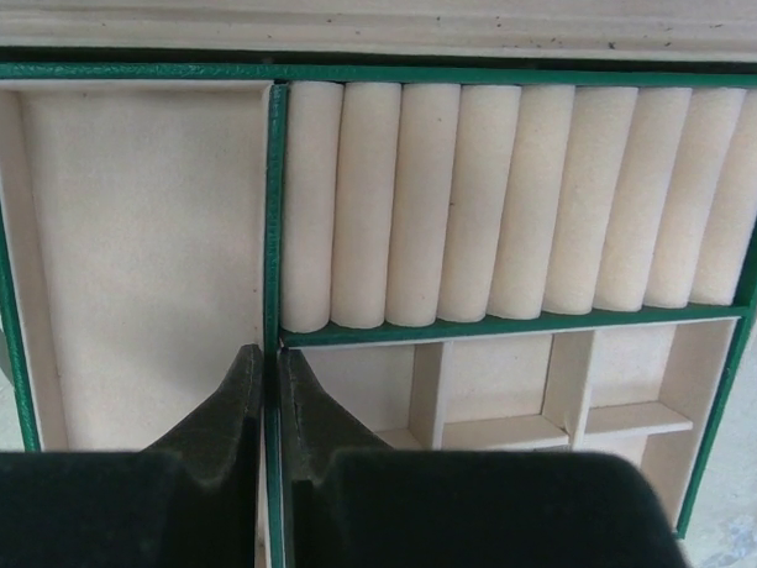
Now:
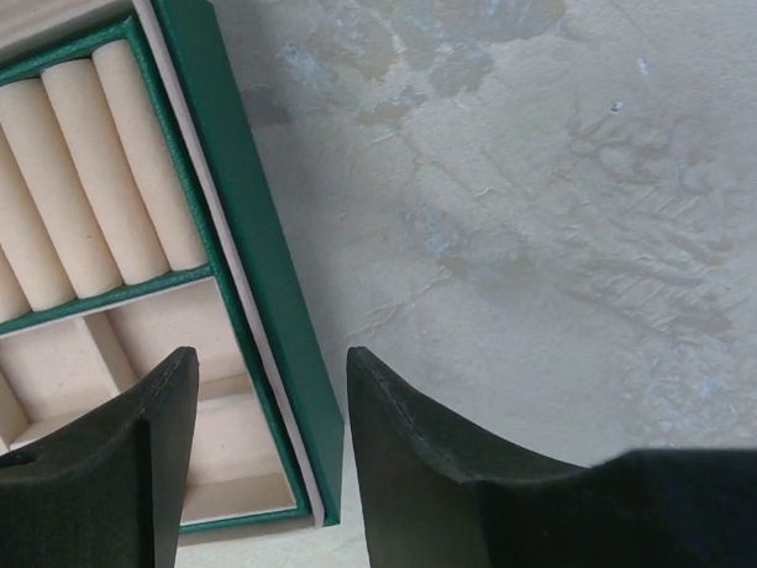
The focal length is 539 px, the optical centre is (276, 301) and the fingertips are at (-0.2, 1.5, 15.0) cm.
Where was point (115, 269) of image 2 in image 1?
[649, 290]
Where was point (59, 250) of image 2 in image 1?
[628, 258]
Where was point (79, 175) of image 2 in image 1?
[682, 195]
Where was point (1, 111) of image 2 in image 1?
[667, 110]
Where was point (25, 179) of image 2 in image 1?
[635, 181]
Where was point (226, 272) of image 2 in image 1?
[752, 317]
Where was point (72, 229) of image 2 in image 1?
[651, 242]
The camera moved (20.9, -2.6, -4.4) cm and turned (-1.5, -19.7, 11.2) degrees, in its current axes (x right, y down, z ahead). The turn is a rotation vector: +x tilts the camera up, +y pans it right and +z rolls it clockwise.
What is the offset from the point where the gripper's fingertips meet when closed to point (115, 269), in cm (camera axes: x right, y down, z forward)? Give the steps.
In image 1: (649, 290)
Lens distortion: small
Without the rotation = (649, 290) rotated by (1.5, 19.7, -11.2) degrees = (1012, 143)
Parallax in x = 1012 - 115 = 897 px
Pixels from centre = 1012 - 276 = 736 px
Depth = (focal length * move right - pixels from centre * move ahead) / parallax = (539 * 20.9 - 736 * (-4.4)) / 897 = (11265.1 - (-3238.4)) / 897 = 14503.5 / 897 = 16.2 cm
Right of the camera = (x - centre x) * depth / focal length = (115 - 276) * 16.2 / 539 = -4.8 cm
Down from the camera = (y - centre y) * depth / focal length = (269 - 301) * 16.2 / 539 = -1.0 cm
Offset = (right, down, depth) - fingertips = (-4.8, -1.0, 16.2) - (-0.2, 1.5, 15.0) = (-4.6, -2.5, 1.2) cm
Between the fingers? no
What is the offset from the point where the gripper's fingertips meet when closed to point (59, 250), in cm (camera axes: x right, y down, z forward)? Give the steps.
In image 1: (628, 258)
Lens distortion: small
Without the rotation = (628, 258) rotated by (1.5, 19.7, -11.2) degrees = (963, 108)
Parallax in x = 963 - 59 = 904 px
Pixels from centre = 963 - 276 = 687 px
Depth = (focal length * move right - pixels from centre * move ahead) / parallax = (539 * 20.9 - 687 * (-4.4)) / 904 = (11265.1 - (-3022.8)) / 904 = 14287.9 / 904 = 15.8 cm
Right of the camera = (x - centre x) * depth / focal length = (59 - 276) * 15.8 / 539 = -6.4 cm
Down from the camera = (y - centre y) * depth / focal length = (250 - 301) * 15.8 / 539 = -1.5 cm
Offset = (right, down, depth) - fingertips = (-6.4, -1.5, 15.8) - (-0.2, 1.5, 15.0) = (-6.2, -3.0, 0.8) cm
Between the fingers? no
